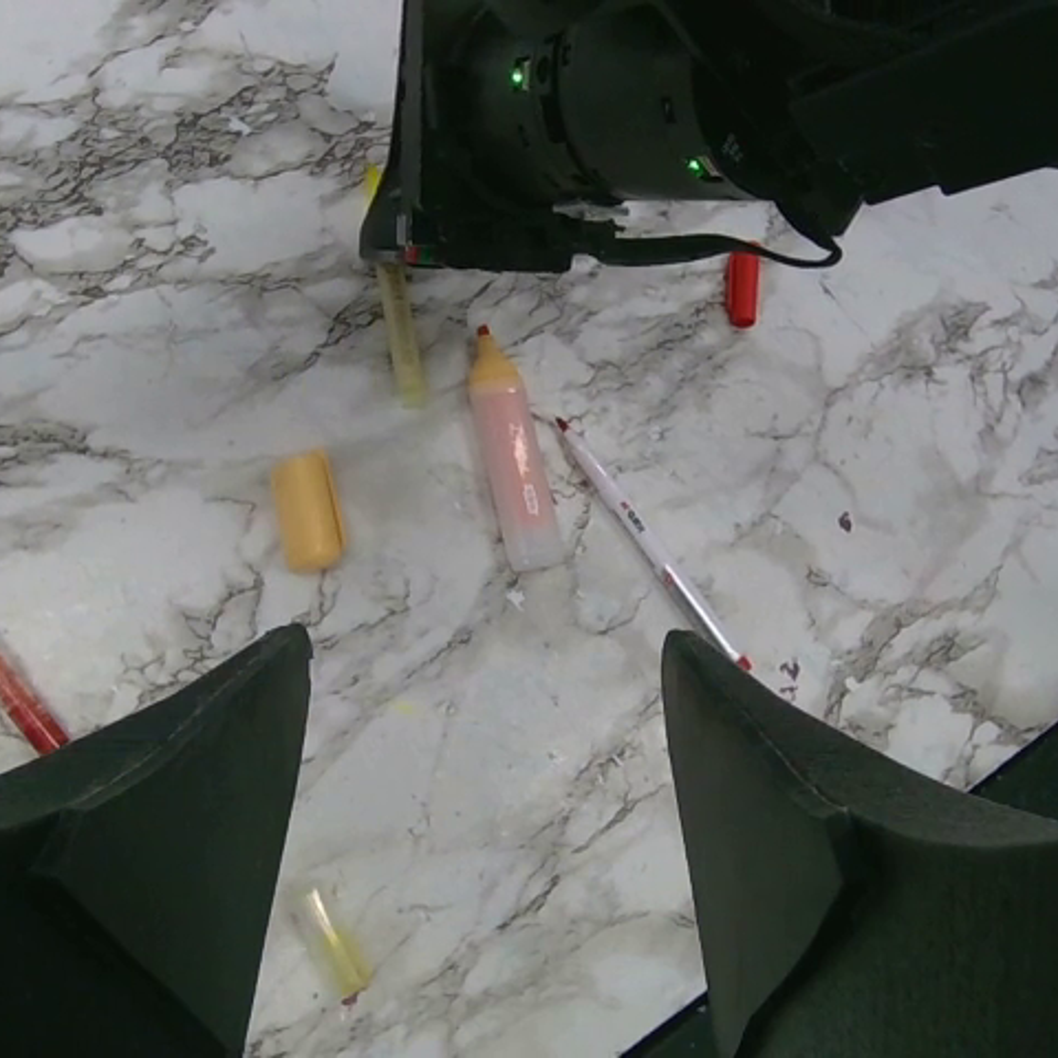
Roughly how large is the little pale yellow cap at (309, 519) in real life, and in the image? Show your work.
Real size ≈ 4.2 cm
Edge pixels: (297, 456), (320, 570)
Apparent size = sqrt((320 - 297)^2 + (570 - 456)^2) = 116 px
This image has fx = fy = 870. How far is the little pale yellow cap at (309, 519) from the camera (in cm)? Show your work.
Depth = focal length * real size / apparent size = 870 * 4.2 / 116 = 31.5 cm
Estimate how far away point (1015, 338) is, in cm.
47.7
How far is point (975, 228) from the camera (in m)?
0.485
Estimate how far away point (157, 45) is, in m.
0.346
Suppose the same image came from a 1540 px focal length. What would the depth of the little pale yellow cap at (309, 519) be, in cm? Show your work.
Depth = focal length * real size / apparent size = 1540 * 4.2 / 116 = 55.8 cm
